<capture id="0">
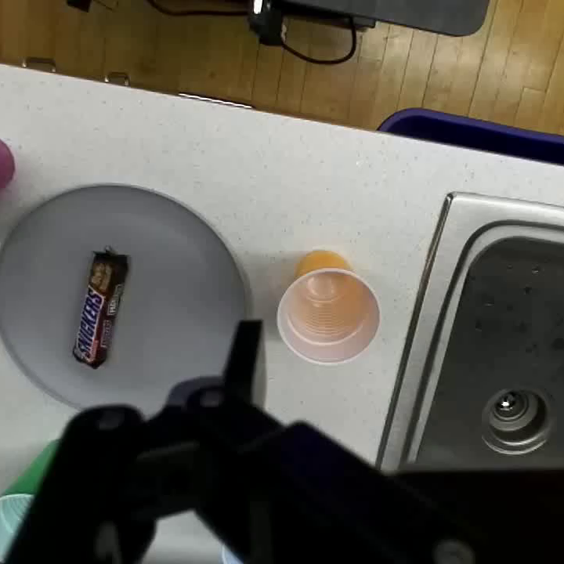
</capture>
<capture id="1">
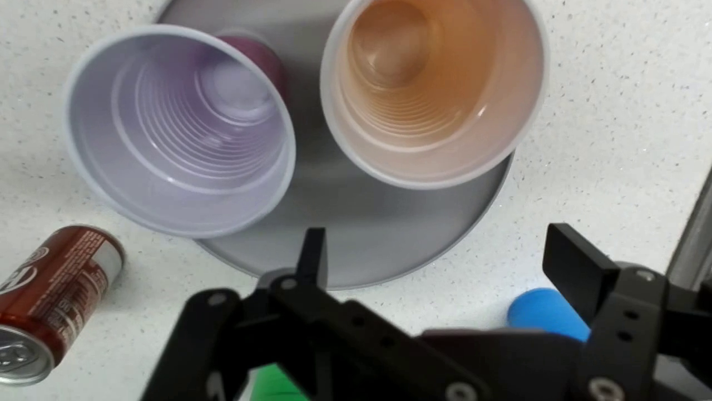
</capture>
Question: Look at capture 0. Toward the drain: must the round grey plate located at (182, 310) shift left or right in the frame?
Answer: right

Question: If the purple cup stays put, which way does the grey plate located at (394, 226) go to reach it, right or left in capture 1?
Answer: left

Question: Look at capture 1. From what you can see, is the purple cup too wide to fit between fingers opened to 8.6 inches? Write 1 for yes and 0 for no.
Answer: 0

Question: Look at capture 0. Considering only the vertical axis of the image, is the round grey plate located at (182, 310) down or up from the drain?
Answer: up

